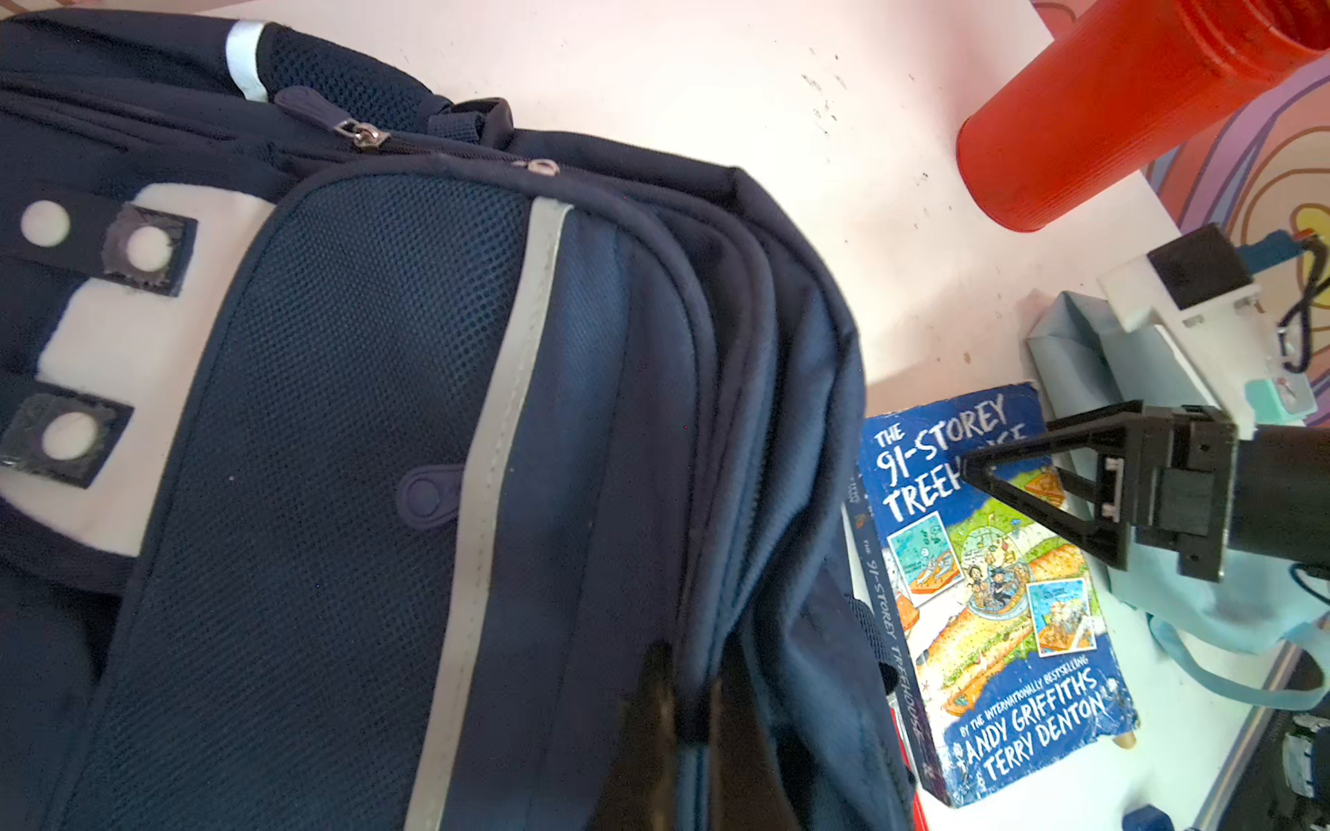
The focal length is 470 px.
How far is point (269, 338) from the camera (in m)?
0.136
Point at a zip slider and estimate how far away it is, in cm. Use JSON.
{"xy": [302, 102], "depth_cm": 17.7}
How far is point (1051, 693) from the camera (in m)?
0.257
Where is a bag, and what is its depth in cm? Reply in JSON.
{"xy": [312, 376], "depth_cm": 13.1}
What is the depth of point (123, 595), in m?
0.128
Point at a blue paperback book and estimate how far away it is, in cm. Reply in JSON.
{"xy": [986, 604], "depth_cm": 26.2}
